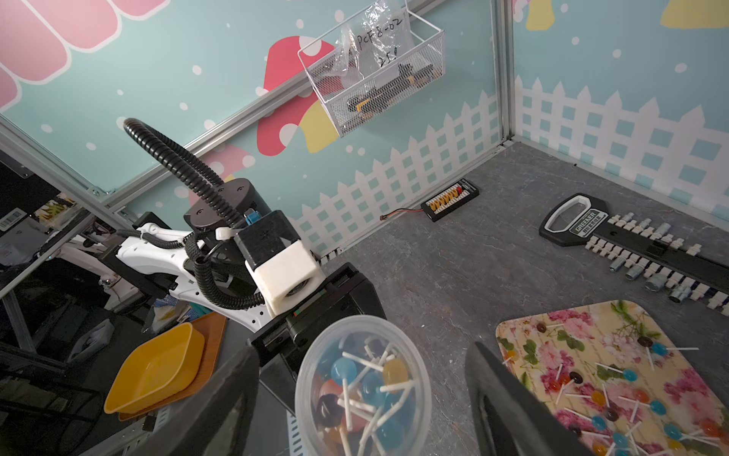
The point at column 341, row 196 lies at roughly 77 cm from the camera.
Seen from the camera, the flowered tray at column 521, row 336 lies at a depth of 44 cm.
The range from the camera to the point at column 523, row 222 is 58 cm.
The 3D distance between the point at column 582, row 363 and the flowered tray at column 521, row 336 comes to 8 cm.
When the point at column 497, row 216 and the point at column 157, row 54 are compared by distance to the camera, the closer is the point at column 157, row 54.
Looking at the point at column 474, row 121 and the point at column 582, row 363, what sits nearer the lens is the point at column 582, row 363.
